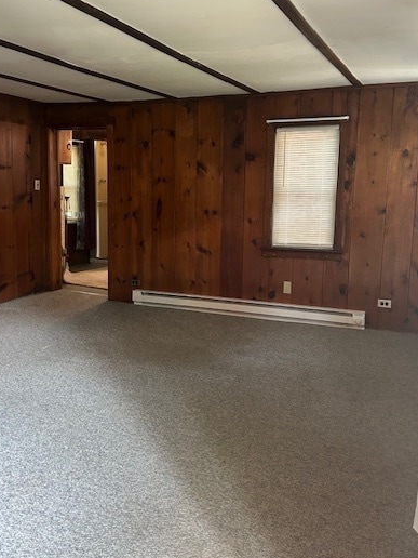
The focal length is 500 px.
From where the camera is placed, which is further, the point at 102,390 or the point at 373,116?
the point at 373,116

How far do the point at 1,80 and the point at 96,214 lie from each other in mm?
3929

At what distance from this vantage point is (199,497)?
2.11 m

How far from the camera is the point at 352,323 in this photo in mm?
4547

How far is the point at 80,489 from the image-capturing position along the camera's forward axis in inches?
85.0

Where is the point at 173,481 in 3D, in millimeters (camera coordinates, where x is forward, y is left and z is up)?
(2217, 154, -883)

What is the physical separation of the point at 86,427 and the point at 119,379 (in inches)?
27.1

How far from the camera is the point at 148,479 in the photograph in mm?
2230

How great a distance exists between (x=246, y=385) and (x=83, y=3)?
2.38 meters

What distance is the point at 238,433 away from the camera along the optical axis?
8.71ft

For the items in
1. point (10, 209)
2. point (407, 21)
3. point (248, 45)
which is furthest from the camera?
point (10, 209)

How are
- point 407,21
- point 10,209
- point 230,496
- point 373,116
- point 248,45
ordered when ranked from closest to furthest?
1. point 230,496
2. point 407,21
3. point 248,45
4. point 373,116
5. point 10,209

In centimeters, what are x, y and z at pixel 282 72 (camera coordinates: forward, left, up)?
(378, -57, 159)

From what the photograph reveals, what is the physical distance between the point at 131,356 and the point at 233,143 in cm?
232

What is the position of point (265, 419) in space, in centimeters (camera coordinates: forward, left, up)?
(282, -32, -78)

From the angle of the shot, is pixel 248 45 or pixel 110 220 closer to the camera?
pixel 248 45

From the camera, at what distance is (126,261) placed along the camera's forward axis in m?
5.49

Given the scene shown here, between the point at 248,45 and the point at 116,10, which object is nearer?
the point at 116,10

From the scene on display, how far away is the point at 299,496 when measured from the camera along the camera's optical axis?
6.95 feet

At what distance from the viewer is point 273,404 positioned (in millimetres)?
3002

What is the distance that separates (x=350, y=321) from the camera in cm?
455

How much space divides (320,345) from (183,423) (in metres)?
1.73

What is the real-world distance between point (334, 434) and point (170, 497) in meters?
0.99
